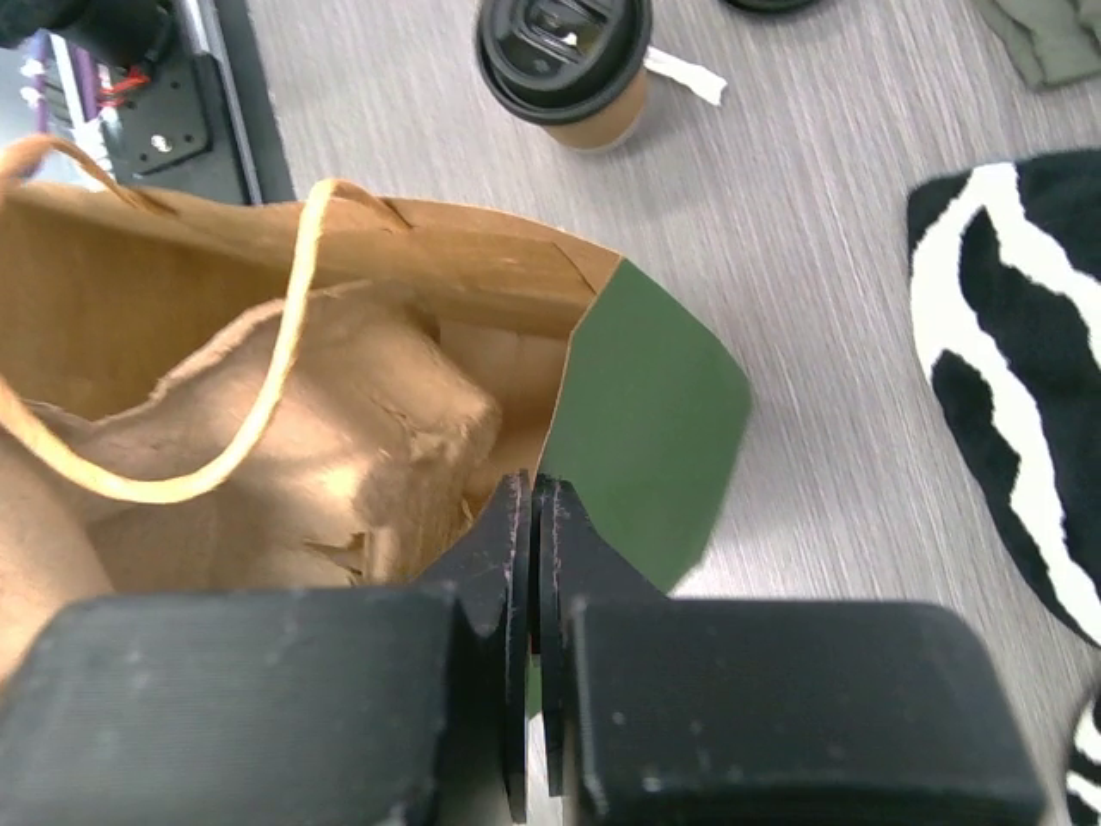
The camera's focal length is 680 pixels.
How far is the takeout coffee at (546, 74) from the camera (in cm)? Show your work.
Real size ≈ 8.0 cm
Endpoints: (484, 74), (644, 74)
Size in the image = 644 - 484 = 160 px
Distance from the camera = focal length * real size / size in the image = 680 * 8.0 / 160 = 34.0 cm
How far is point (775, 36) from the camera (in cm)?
38.8
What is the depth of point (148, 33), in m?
0.461
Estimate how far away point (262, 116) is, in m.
0.473
